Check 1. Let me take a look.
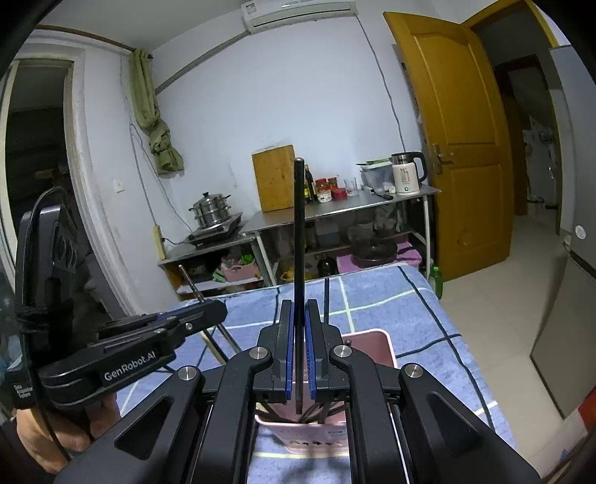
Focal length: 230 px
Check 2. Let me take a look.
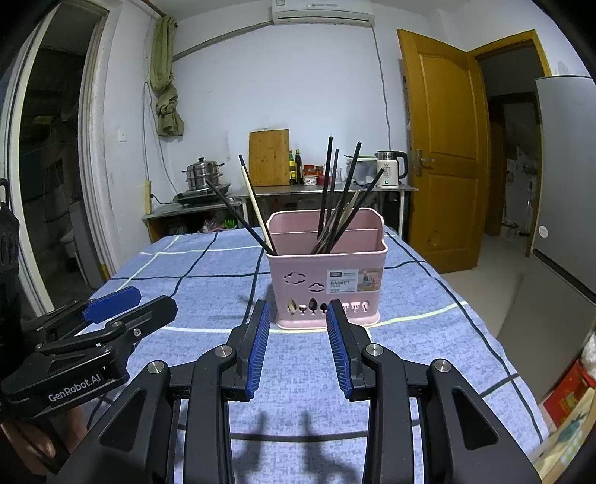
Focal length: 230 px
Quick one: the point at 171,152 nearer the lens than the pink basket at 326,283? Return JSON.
{"result": false}

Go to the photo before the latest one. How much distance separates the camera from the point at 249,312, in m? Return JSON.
{"result_m": 0.57}

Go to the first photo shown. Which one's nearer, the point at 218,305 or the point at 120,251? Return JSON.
{"result": "point at 218,305"}

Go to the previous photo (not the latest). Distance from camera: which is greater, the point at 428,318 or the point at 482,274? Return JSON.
{"result": "point at 482,274"}

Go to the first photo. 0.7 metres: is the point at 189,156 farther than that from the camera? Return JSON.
{"result": true}

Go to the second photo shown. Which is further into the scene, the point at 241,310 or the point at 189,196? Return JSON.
{"result": "point at 189,196"}

